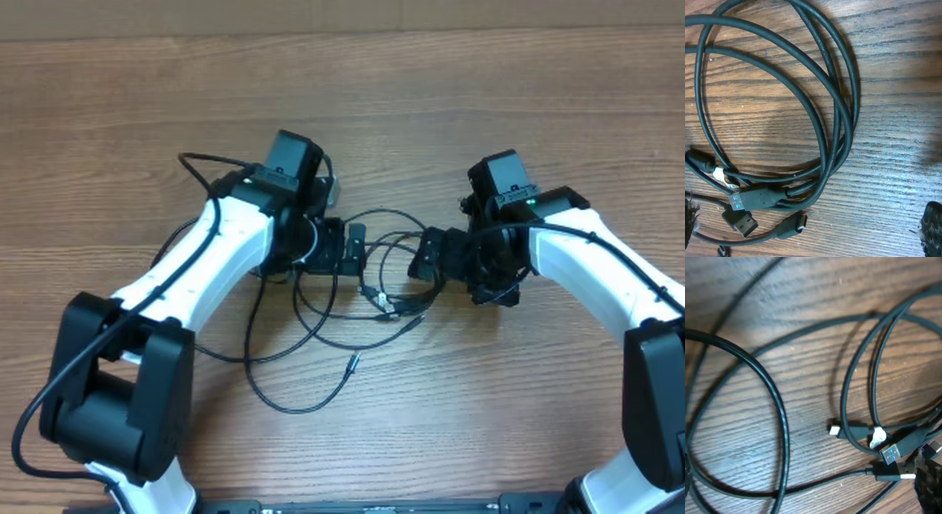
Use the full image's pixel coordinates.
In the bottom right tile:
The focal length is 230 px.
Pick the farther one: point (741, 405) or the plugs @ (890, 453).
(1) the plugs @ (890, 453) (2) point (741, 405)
1
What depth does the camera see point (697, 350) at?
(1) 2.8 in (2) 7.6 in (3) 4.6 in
3
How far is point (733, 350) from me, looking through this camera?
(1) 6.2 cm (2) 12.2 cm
2
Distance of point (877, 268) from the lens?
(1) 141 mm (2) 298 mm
1
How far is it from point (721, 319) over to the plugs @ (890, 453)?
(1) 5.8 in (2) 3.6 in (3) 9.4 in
1
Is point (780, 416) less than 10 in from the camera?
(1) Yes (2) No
1
